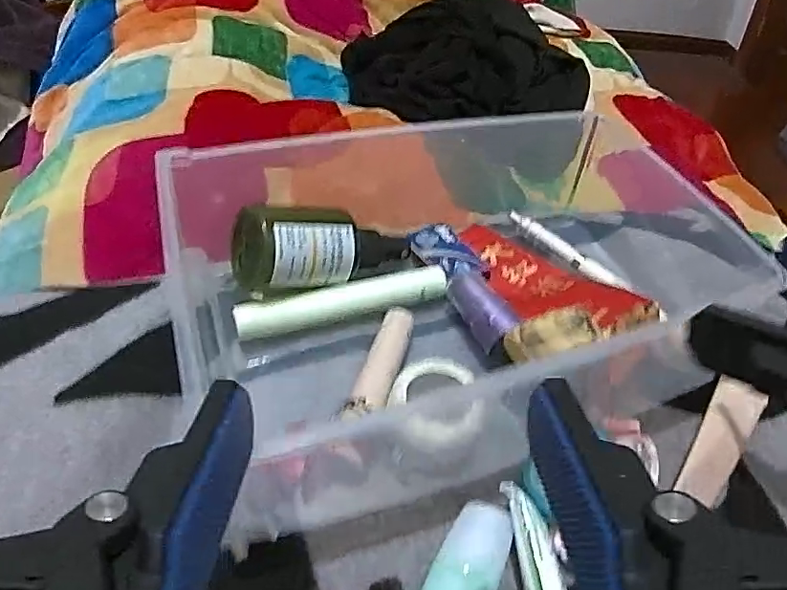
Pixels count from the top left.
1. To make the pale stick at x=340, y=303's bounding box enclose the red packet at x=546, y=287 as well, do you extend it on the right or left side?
right
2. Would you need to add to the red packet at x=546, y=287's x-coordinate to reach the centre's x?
no
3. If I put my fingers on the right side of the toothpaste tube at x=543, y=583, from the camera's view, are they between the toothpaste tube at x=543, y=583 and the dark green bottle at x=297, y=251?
no
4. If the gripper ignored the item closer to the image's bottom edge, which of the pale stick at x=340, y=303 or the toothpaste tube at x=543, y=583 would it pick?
the pale stick
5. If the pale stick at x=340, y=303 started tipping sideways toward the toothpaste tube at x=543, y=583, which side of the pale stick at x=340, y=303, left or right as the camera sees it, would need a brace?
right
